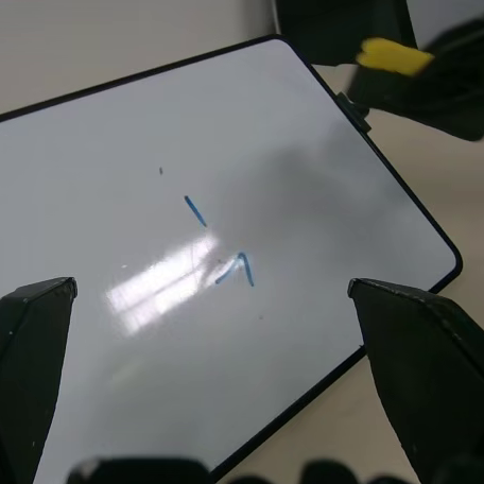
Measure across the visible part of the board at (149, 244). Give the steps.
Real size ≈ 20.9 cm
Opposite edges: (50, 101), (276, 427)
Apparent size = √((276 - 50)² + (427 - 101)²) = 397 px
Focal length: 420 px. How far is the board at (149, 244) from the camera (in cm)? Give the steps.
Depth = focal length · real size / apparent size = 420 · 20.9 / 397 = 22.1 cm
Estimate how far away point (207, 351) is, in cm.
20.2
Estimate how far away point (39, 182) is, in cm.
21.3
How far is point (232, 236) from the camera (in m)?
0.232
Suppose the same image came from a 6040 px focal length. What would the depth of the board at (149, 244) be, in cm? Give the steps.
Depth = focal length · real size / apparent size = 6040 · 20.9 / 397 = 318.0 cm
